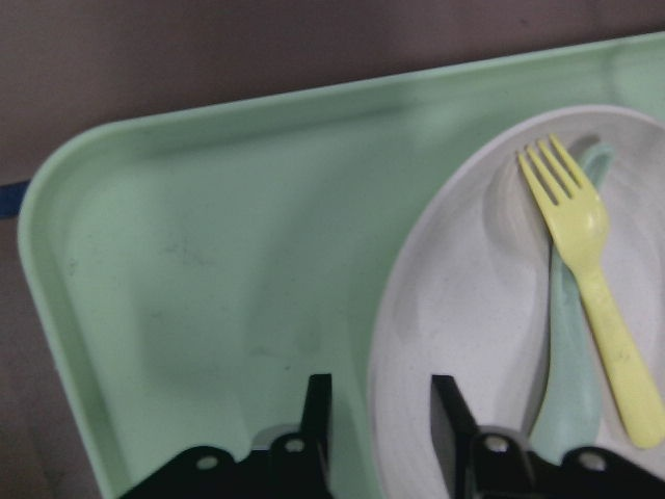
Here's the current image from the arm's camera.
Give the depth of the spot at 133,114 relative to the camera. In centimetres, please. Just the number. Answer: 15.7
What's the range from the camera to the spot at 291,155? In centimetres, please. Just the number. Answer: 17.4
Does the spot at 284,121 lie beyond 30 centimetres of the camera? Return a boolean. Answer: false
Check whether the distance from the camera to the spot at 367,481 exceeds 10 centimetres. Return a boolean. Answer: true
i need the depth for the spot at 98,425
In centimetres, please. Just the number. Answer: 15.5
